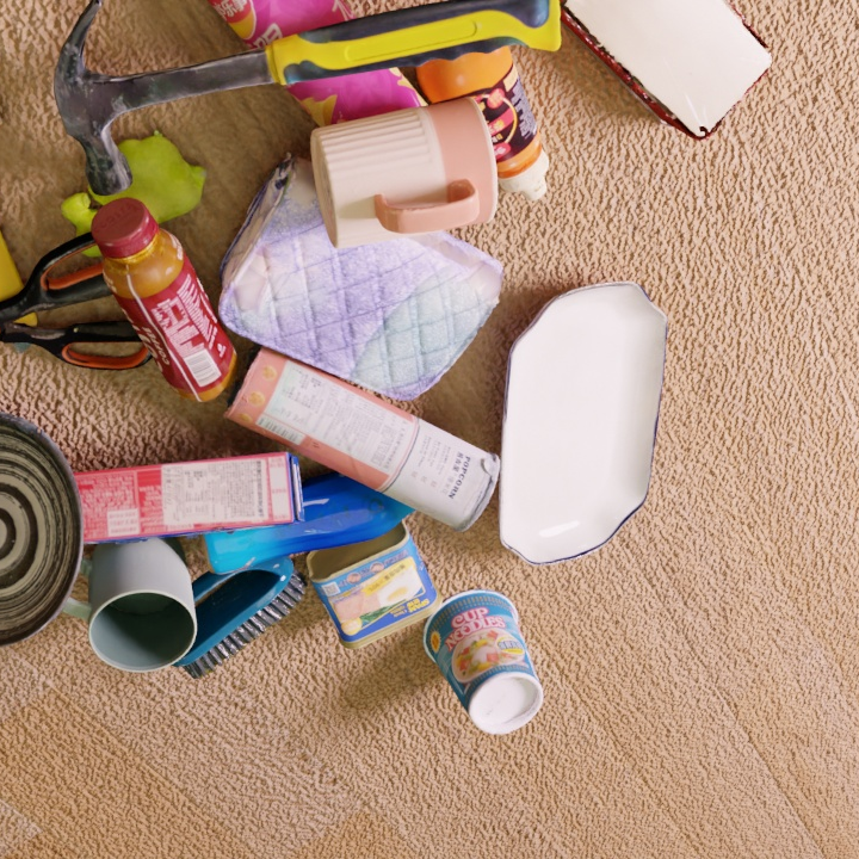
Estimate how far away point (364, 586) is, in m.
0.951
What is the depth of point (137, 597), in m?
0.854
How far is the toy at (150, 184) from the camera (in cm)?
78.3
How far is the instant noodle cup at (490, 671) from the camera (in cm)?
102.3
